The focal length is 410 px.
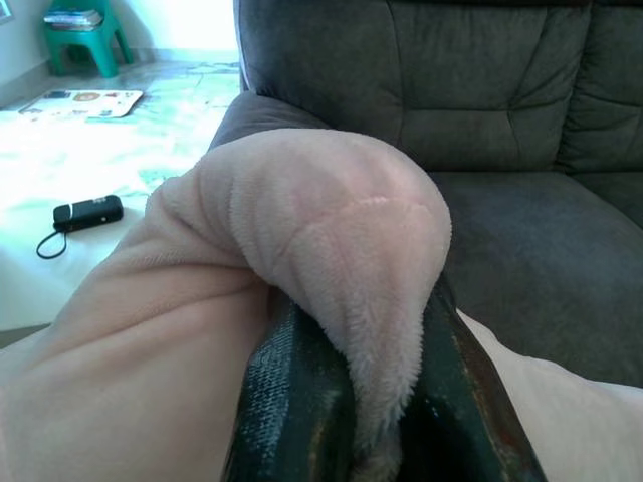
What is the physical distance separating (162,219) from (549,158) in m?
0.969

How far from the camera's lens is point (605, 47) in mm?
828

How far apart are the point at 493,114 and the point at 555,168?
215mm

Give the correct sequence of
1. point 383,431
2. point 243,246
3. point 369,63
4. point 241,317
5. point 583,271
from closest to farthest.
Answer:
1. point 383,431
2. point 243,246
3. point 241,317
4. point 583,271
5. point 369,63

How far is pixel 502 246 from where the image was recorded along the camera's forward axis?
2.032 feet

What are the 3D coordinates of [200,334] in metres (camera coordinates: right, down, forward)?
(-0.029, 0.024, 0.097)

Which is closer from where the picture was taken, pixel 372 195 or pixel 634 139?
pixel 372 195

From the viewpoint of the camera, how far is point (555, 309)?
1.761 feet

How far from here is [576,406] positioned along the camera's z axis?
125 millimetres

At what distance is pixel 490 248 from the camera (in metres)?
0.615

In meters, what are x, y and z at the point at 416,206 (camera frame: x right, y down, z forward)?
(0.015, -0.005, 0.064)

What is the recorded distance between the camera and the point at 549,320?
1.726 ft

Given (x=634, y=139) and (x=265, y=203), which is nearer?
(x=265, y=203)

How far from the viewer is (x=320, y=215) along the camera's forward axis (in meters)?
0.061

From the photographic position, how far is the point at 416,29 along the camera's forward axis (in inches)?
29.67

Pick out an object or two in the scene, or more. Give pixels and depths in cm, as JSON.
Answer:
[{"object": "pillow", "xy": [300, 251], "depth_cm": 6.1}]

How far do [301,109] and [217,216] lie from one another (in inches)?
28.82

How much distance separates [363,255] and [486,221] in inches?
26.58
